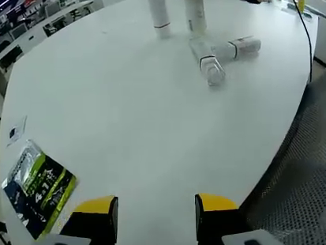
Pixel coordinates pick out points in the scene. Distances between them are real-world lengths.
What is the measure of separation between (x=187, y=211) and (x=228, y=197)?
4.3cm

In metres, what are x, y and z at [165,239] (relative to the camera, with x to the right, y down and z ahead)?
(0.004, 0.112, 0.132)

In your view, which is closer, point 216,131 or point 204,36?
point 216,131

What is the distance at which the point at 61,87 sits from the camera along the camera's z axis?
32.1cm

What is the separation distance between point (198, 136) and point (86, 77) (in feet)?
0.882

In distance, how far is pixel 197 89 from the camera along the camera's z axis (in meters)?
0.246

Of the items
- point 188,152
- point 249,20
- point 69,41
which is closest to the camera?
point 188,152

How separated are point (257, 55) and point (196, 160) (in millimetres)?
262

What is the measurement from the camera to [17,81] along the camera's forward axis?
438 mm

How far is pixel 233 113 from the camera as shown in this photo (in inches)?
8.26

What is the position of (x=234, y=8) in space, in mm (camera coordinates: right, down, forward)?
(296, -459, 515)

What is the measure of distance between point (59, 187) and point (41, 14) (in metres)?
4.264

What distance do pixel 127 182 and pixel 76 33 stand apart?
2.319 ft

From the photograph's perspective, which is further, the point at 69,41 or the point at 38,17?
the point at 38,17

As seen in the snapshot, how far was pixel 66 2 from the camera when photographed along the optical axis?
329.4cm

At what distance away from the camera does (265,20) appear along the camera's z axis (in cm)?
41.8

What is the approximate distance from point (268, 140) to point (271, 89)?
103 mm

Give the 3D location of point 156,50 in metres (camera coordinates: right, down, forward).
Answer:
(-0.012, -0.155, 0.338)

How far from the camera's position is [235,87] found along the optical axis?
0.238 metres

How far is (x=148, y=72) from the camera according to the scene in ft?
0.959

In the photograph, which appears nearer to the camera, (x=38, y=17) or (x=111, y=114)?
(x=111, y=114)

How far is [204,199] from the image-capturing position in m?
0.100

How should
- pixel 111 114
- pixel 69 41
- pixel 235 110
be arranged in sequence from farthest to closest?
pixel 69 41 → pixel 111 114 → pixel 235 110
